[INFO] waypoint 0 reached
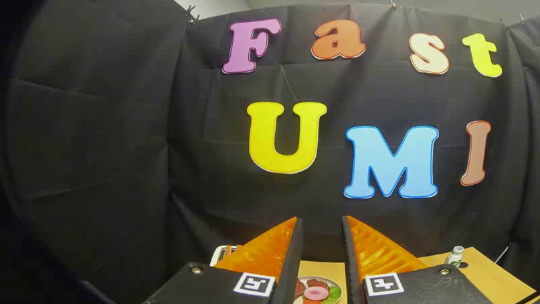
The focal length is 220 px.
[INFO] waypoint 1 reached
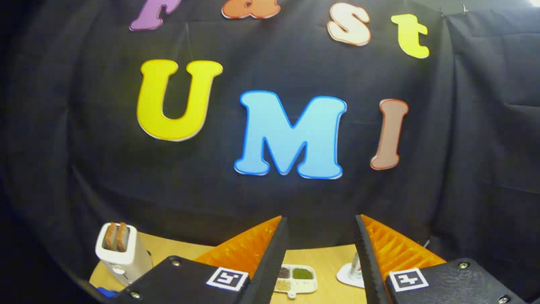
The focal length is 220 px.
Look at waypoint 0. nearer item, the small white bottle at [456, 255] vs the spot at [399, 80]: The small white bottle at [456, 255].
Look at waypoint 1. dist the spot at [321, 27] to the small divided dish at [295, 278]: 1011 millimetres.
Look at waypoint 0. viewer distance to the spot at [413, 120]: 680 millimetres.
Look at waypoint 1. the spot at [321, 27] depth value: 670 millimetres.
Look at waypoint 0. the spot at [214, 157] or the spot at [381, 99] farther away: The spot at [214, 157].
